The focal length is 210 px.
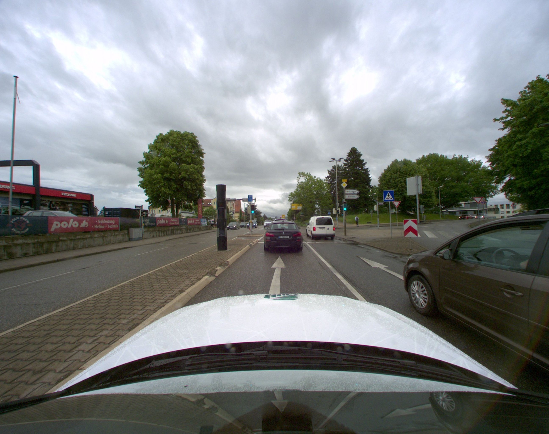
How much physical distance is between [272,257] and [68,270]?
23.5 ft

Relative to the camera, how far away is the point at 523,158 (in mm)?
18278

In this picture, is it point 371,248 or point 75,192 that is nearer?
point 371,248

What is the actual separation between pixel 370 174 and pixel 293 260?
54.5 m

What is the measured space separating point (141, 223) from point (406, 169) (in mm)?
52878

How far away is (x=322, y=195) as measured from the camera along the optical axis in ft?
166

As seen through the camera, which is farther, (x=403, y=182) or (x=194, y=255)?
(x=403, y=182)

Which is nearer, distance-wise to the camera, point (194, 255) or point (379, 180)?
point (194, 255)

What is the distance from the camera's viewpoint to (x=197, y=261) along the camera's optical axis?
7003 millimetres

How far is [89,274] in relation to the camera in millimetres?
6263

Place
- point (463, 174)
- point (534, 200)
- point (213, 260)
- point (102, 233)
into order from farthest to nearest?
point (463, 174), point (534, 200), point (102, 233), point (213, 260)

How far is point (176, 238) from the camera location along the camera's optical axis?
20280 mm

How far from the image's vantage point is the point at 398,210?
171 feet

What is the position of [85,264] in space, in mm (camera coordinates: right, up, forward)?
(-7789, -1928, 8314)

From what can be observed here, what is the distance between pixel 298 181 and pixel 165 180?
101 feet

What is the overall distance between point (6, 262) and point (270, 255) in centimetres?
1145

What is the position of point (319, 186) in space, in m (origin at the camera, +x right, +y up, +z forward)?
(10.08, 7.09, 50.18)

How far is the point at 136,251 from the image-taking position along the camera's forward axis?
38.2 feet

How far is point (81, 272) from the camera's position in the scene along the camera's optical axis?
679cm

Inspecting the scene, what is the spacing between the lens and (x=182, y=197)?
3431 cm

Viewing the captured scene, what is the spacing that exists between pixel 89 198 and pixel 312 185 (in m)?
42.4

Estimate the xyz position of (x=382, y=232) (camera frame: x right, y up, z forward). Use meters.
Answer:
(9.44, -1.52, 18.62)

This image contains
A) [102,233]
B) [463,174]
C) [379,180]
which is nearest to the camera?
[102,233]
